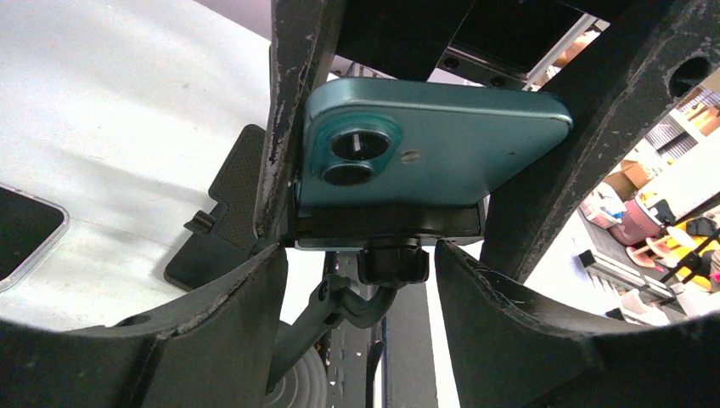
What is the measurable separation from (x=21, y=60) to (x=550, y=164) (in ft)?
1.548

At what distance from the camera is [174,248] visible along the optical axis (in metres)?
0.315

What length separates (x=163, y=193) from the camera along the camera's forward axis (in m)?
0.341

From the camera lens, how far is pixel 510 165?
0.108 meters

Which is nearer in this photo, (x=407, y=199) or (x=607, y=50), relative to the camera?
(x=607, y=50)

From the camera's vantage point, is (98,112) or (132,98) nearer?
(98,112)

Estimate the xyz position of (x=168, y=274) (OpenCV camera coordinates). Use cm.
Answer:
(-15.7, 5.7, 29.3)

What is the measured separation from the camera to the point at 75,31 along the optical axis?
406 mm

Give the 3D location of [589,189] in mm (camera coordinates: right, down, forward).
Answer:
(61, -4, 98)

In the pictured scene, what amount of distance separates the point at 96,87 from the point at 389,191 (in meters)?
0.401

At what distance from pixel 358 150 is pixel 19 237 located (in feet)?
0.959

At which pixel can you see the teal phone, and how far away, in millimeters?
(441, 144), 94 millimeters

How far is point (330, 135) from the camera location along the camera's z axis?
85mm

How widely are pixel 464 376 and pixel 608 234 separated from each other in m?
4.015

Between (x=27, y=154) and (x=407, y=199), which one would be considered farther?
(x=27, y=154)

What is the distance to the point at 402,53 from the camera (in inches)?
5.16

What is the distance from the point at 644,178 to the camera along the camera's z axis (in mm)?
3519

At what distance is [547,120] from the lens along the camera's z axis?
0.089 metres
